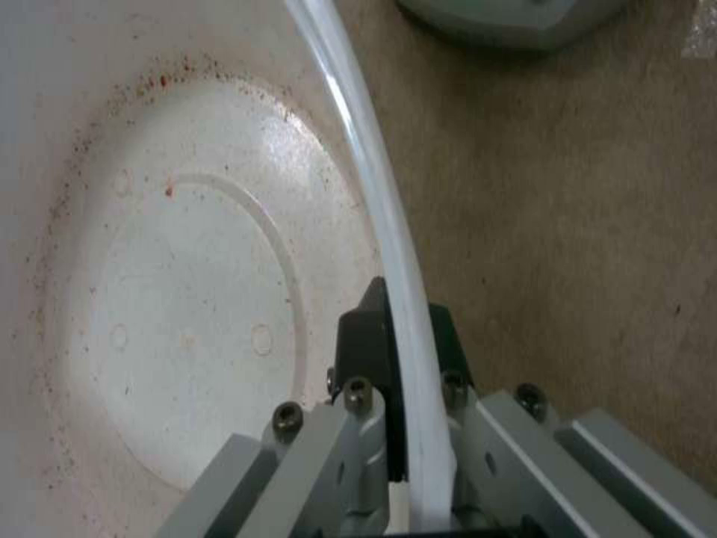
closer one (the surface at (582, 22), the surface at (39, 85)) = The surface at (39, 85)
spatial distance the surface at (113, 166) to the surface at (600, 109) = 28 in
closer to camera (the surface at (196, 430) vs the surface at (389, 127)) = The surface at (196, 430)
